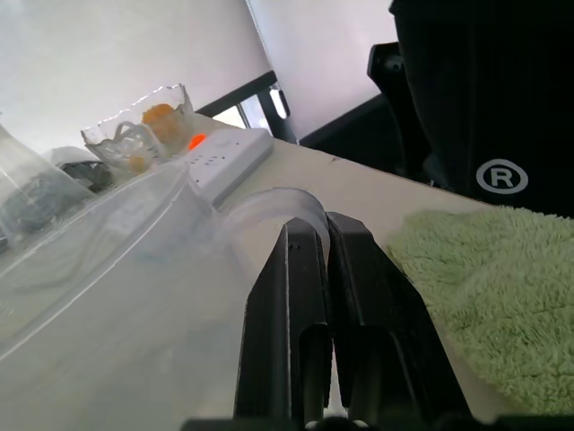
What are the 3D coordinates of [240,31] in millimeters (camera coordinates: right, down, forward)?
(-96, -426, 812)

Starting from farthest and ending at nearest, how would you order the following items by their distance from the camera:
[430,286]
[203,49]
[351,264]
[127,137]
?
[203,49], [127,137], [430,286], [351,264]

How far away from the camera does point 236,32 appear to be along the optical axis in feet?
2.652

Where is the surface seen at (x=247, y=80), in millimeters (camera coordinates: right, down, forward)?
(-85, -325, 848)

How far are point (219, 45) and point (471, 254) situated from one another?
0.788 meters

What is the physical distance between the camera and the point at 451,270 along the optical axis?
166 mm

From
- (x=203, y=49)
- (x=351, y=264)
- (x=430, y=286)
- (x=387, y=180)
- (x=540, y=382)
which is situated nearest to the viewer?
(x=351, y=264)

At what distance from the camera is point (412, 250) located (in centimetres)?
18.2

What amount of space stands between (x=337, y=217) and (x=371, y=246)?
0.052 ft

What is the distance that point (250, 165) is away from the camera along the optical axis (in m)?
0.394

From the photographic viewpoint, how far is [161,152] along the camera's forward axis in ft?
1.631

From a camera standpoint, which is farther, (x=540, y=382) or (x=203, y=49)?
(x=203, y=49)

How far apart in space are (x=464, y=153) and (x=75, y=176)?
492 millimetres

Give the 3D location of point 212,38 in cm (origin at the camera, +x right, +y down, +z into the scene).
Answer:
(-15.8, -40.0, 79.0)

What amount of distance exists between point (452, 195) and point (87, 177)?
1.499 ft

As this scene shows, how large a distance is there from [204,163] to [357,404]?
0.355 meters

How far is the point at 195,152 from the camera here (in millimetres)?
430

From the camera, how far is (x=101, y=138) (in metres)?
0.519

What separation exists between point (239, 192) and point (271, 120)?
573 millimetres

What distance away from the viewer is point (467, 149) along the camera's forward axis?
38.2cm

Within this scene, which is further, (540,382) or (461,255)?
(461,255)

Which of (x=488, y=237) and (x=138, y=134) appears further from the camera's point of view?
(x=138, y=134)

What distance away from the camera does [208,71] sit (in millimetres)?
806
